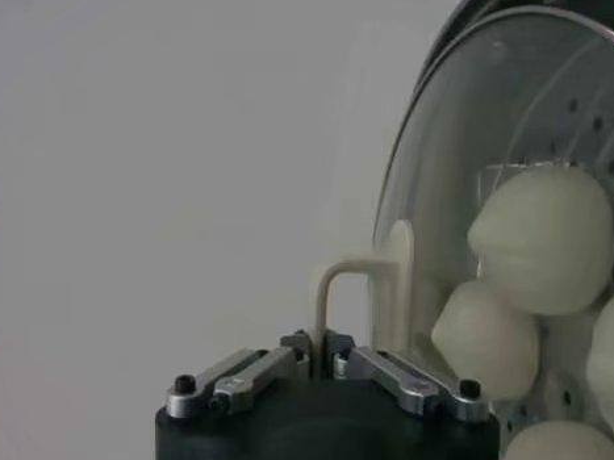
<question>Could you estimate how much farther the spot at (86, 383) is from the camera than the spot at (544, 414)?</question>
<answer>9.0in.</answer>
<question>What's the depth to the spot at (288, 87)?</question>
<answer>19.1in.</answer>
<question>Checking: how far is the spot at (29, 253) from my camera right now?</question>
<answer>18.2in.</answer>
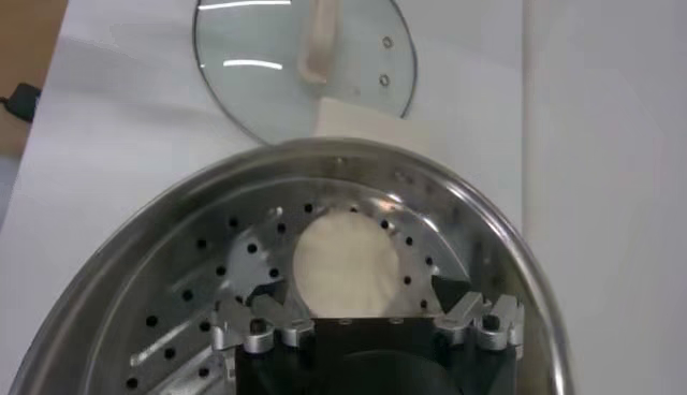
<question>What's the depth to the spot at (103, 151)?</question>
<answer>14.2in.</answer>
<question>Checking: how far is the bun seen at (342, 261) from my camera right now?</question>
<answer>9.1in.</answer>
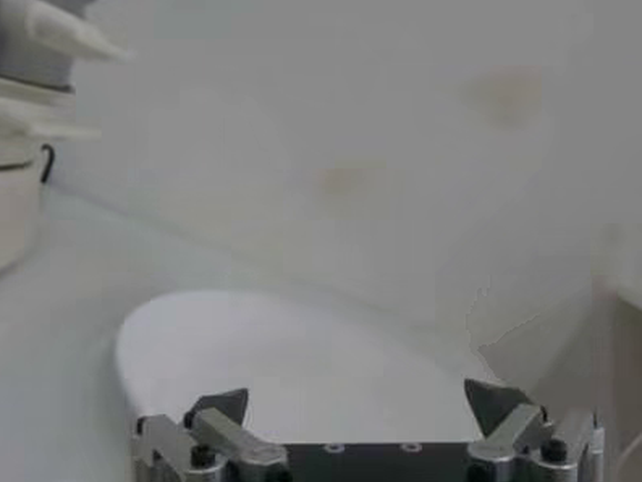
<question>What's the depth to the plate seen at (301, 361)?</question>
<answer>17.9in.</answer>
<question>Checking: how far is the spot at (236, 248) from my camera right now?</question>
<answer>27.8in.</answer>
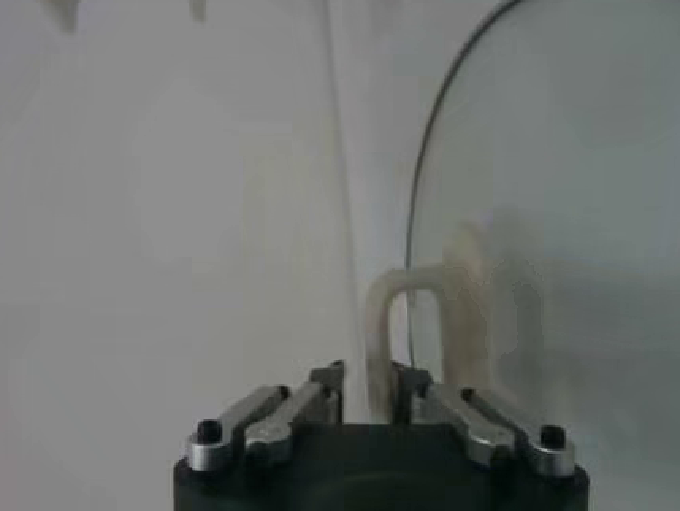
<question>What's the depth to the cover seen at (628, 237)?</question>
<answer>6.5in.</answer>
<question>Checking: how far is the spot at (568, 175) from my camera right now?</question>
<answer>7.5in.</answer>
